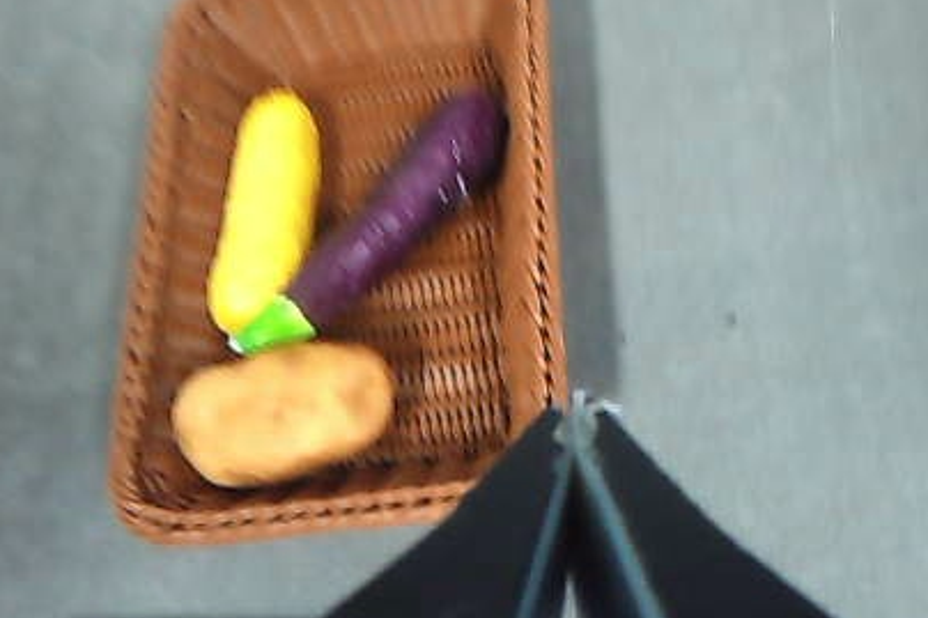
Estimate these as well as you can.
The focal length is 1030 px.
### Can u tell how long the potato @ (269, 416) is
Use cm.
~9 centimetres

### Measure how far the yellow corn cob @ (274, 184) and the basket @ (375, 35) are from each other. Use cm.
~11 centimetres

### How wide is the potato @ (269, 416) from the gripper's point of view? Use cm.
~5 centimetres

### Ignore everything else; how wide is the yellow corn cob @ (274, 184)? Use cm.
~4 centimetres

